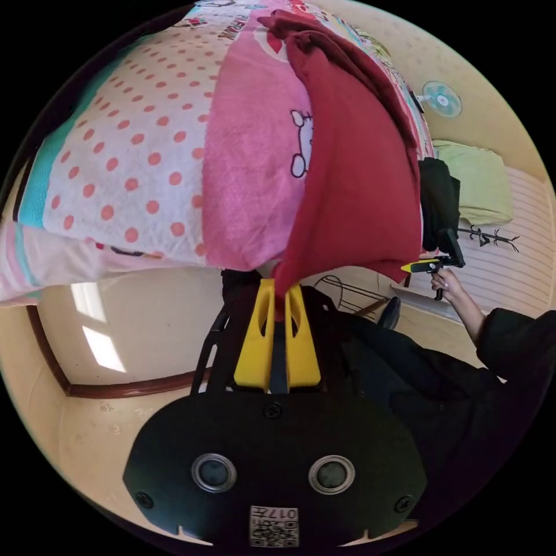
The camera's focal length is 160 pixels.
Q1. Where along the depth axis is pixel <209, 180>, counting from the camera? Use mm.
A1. 90 millimetres

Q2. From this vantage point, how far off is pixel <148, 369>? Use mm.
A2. 607 millimetres

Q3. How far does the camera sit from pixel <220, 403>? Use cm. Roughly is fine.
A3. 5 centimetres

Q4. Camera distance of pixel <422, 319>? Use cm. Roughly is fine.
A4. 129 centimetres

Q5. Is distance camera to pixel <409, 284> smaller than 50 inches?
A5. no

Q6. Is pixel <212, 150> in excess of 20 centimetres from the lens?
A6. no

